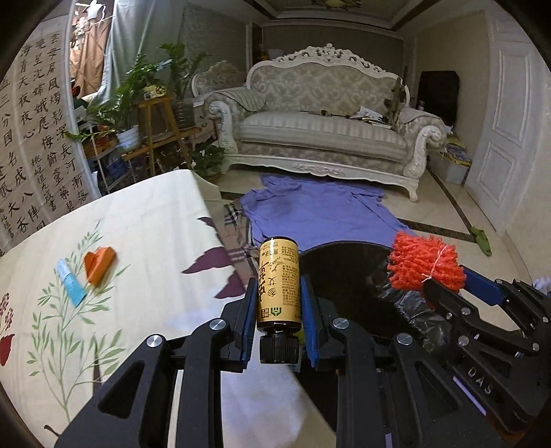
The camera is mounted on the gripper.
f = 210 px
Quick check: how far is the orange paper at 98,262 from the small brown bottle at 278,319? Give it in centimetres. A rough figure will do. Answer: 21 centimetres
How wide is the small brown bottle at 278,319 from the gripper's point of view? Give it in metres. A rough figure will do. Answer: 0.02 metres
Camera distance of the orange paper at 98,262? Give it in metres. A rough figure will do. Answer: 0.17 metres
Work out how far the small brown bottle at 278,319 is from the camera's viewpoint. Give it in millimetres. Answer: 94 millimetres
